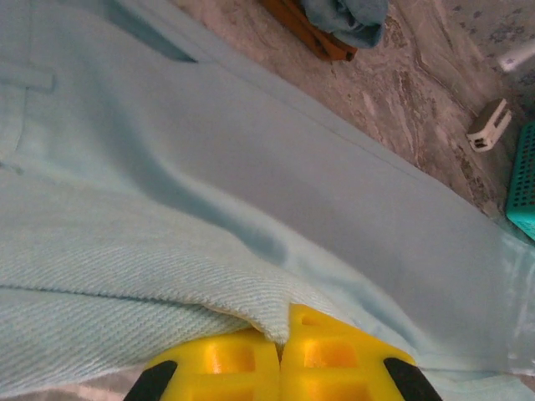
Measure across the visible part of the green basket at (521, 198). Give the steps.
True size ≈ 17.5 cm
Opposite edges: (520, 134), (520, 228)
Size in the image = 228 - 134 = 94 px
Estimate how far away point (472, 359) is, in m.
0.508
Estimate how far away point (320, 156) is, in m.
0.375
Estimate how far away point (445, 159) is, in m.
0.495
